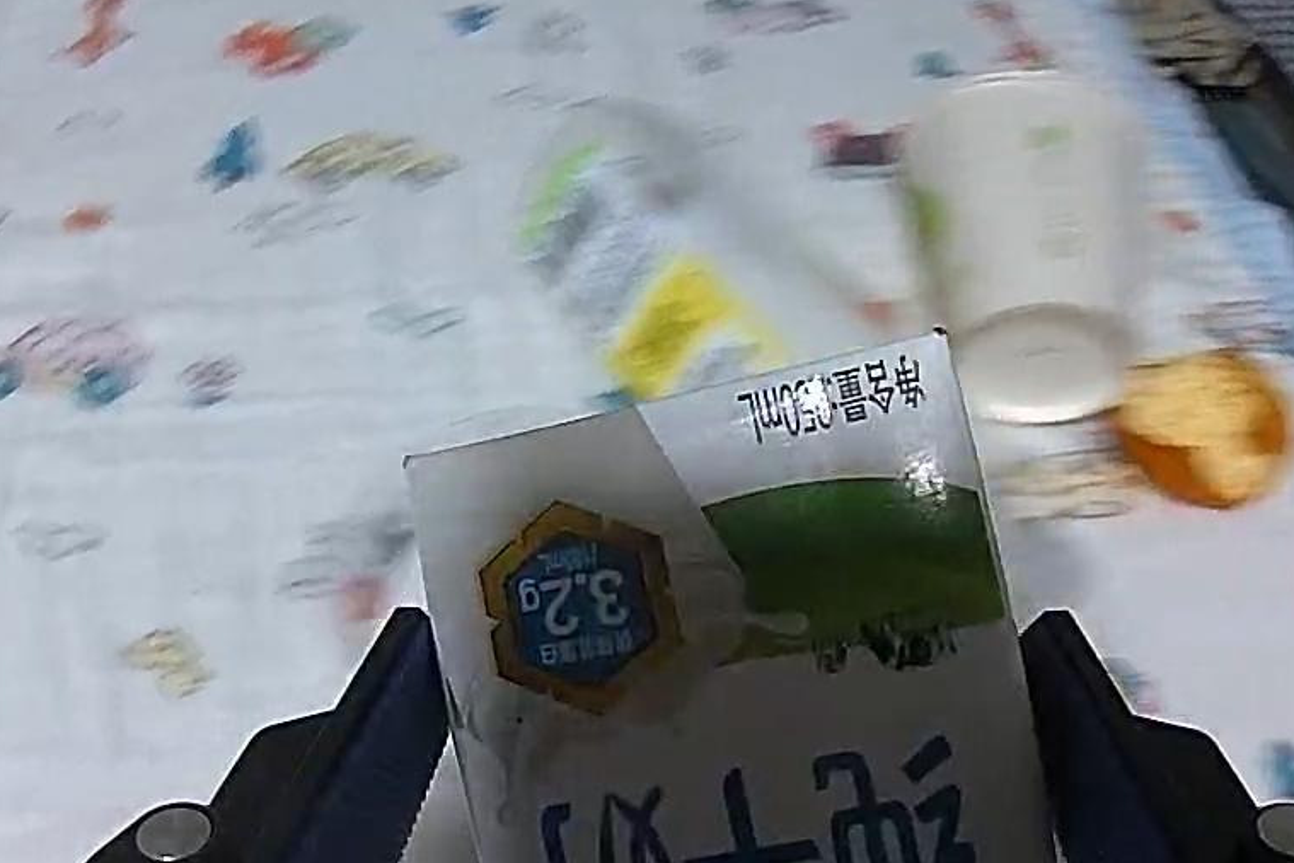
The white paper cup, length end to end? Give it in cm.
9.9 centimetres
The bed sheet at (60, 304) and the white paper cup at (1027, 174): distance? Give it in cm.
27.1 centimetres
To pick up the white paper cup, how wide is it across? Give it in cm.
6.0 centimetres
